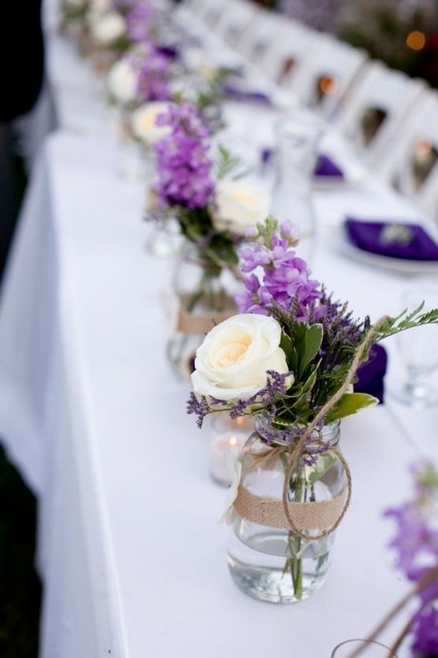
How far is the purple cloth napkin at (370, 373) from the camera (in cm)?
86.9
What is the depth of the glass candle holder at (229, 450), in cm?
82.3
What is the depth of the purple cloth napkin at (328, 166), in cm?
190.8
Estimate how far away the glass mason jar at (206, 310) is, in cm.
103.0
